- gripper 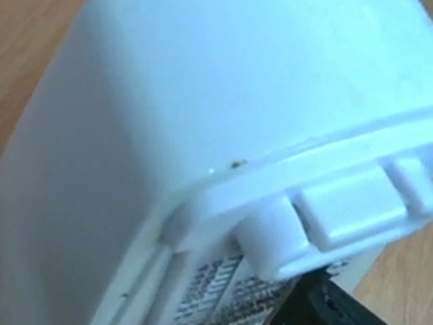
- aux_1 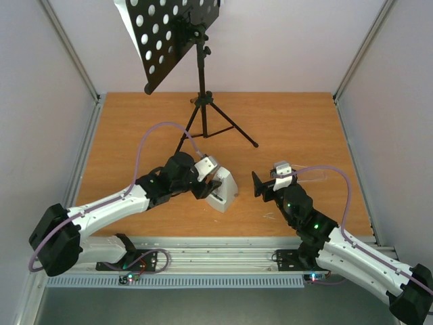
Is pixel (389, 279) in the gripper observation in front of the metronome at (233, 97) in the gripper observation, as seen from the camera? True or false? False
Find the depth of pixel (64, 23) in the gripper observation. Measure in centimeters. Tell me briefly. It's roughly 28.5 cm from the lens.
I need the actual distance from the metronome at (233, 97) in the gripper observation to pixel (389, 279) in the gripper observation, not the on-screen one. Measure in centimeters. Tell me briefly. About 23.0 cm.
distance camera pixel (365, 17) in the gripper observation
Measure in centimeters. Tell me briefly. Somewhere near 6.8 cm.
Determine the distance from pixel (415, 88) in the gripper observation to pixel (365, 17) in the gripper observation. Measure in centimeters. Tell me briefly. Best guess: 0.9 cm.
